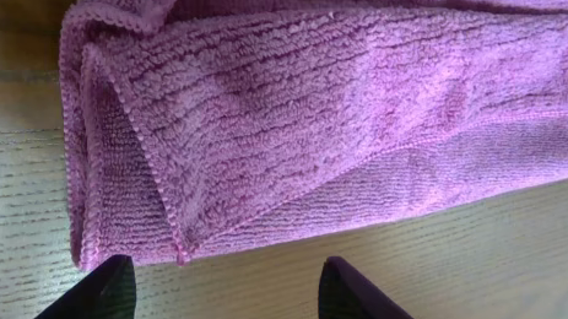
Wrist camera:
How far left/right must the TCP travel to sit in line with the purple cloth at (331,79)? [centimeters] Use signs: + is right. 3.8
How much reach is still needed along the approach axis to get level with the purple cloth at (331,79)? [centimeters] 6.3
